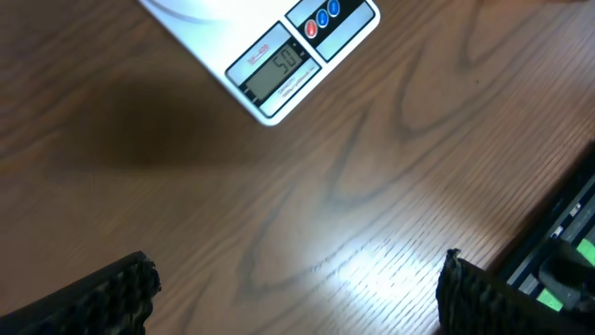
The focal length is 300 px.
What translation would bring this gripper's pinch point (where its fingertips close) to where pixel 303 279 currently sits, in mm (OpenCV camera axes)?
(4, 69, 183)

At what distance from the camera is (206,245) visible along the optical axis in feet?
0.885

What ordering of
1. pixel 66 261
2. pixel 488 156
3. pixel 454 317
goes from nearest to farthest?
pixel 454 317 → pixel 66 261 → pixel 488 156

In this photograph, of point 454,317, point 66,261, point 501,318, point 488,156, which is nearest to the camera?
point 501,318

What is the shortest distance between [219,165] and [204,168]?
14 mm

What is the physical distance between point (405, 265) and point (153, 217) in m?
0.237

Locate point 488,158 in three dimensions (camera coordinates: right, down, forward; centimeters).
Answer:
(18.9, -0.9, 30.1)

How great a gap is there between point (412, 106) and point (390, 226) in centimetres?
11.8

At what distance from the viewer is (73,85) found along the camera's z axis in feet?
0.863

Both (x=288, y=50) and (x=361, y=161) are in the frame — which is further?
(x=361, y=161)

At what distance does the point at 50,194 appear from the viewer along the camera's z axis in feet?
0.846

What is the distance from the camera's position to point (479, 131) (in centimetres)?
30.1

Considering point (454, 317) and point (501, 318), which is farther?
point (454, 317)

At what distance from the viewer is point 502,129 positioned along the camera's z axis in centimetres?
30.4

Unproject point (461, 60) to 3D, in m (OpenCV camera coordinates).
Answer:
(0.162, -0.108, 0.301)

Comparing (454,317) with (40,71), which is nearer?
(454,317)

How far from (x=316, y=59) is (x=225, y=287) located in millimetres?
220

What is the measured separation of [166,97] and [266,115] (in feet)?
0.304

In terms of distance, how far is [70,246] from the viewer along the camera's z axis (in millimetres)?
258

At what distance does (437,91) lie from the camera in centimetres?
29.8

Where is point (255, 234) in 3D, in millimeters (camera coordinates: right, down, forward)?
(-41, 61, 275)

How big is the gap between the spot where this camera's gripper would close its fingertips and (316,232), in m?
0.188

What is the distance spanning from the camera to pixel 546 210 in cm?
30.5

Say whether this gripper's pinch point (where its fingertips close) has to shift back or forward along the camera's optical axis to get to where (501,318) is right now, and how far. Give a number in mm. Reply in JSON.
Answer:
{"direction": "back", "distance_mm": 24}

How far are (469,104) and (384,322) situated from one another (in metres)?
0.229

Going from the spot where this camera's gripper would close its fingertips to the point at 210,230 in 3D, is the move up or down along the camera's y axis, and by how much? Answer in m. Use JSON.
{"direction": "down", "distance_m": 0.022}

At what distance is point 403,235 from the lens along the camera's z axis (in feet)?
0.949
